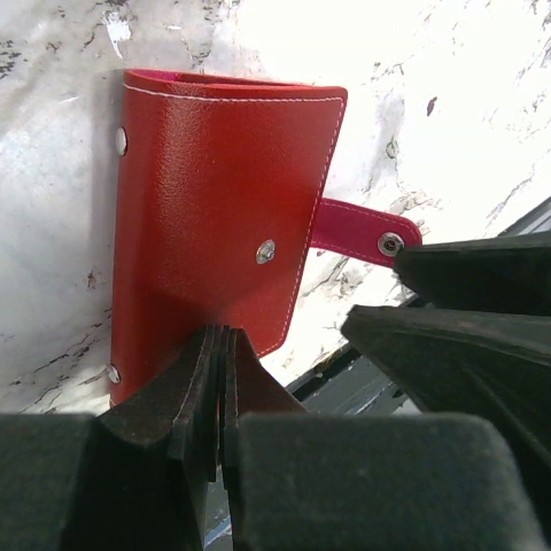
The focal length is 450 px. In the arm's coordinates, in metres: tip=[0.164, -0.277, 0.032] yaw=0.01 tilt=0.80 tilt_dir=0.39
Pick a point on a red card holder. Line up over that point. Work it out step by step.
Red card holder: pixel (227, 157)
Where the gripper would land: (183, 310)
Error right in the image ≈ 0.004 m
Error up in the image ≈ 0.061 m
Image right, in the arm's axes = (cos(yaw), sin(yaw)) = (cos(0.01), sin(0.01)) = (1.000, 0.010)
Image up, in the arm's axes = (-sin(yaw), cos(yaw)) = (-0.010, 1.000)
Move = error right × image right + error up × image up = 0.004 × (1.000, 0.010) + 0.061 × (-0.010, 1.000) = (0.003, 0.061) m
Target = tip + move = (0.164, -0.277) + (0.003, 0.061) = (0.167, -0.216) m
Length of the move = √(0.003² + 0.061²) = 0.061 m
Lined up before the move (within 0.02 m)? 0.061 ≥ 0.02, so no
